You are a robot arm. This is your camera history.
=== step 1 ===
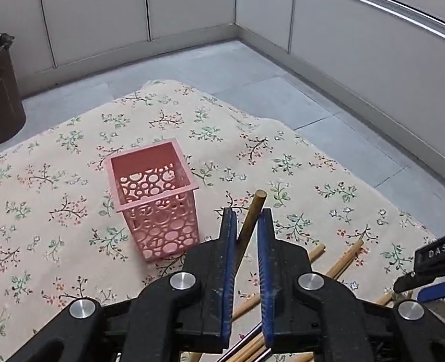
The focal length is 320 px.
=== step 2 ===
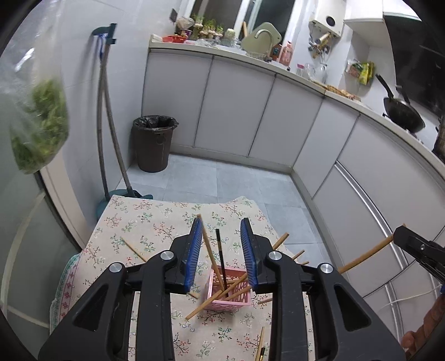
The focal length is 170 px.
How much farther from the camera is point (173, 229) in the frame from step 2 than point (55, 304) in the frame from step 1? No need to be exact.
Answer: 137 mm.
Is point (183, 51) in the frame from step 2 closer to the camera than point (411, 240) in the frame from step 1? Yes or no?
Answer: No.
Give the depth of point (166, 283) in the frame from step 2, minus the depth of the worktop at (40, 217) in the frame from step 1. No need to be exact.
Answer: -310 mm.
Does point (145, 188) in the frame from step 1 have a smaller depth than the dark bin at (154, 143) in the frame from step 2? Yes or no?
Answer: Yes.
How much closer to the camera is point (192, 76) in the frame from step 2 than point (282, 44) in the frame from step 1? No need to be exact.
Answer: 236 mm.
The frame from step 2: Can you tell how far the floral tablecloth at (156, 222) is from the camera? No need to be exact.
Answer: Roughly 435 mm.
